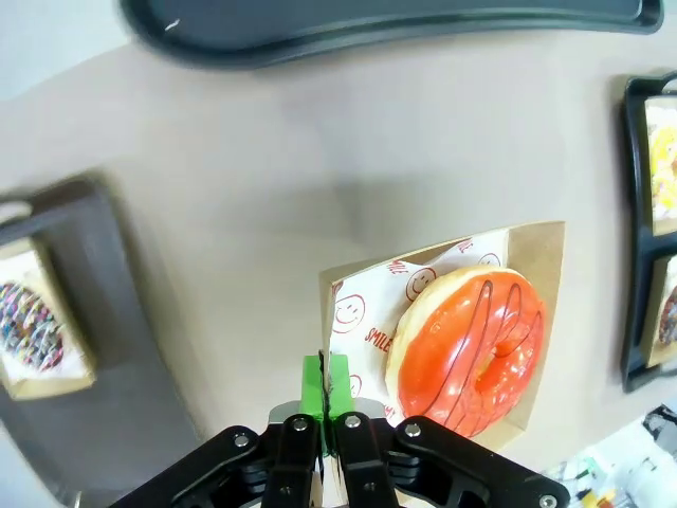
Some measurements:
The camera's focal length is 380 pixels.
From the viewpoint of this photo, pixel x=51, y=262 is 29 cm away.
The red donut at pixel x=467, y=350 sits 16 cm from the camera.
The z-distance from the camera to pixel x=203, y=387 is 34 cm.
